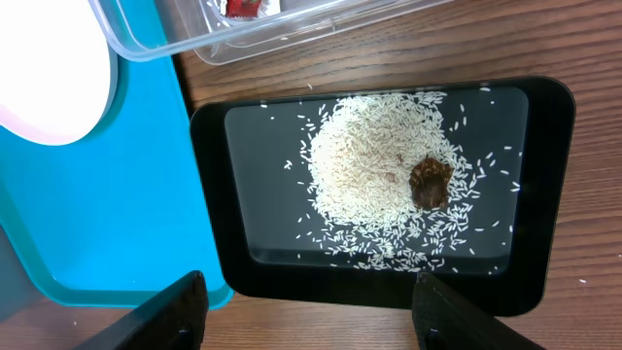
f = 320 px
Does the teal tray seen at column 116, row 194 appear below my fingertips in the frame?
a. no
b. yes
a

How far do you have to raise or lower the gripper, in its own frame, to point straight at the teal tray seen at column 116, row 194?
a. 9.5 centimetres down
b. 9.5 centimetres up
a

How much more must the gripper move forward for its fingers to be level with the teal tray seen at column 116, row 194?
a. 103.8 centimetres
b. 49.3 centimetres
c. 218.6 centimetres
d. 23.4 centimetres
d

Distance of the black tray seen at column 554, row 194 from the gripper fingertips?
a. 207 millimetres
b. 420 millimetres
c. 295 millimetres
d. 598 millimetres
a

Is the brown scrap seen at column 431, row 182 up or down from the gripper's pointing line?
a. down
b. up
a

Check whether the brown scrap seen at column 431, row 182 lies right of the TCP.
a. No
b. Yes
b

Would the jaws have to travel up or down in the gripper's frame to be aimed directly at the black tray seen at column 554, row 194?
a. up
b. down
b

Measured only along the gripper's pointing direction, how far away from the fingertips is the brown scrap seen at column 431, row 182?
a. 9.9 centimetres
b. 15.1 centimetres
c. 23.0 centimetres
b

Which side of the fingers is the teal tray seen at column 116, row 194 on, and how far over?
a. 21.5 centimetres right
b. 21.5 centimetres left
b

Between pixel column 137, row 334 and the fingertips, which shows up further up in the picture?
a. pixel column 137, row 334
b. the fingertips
b

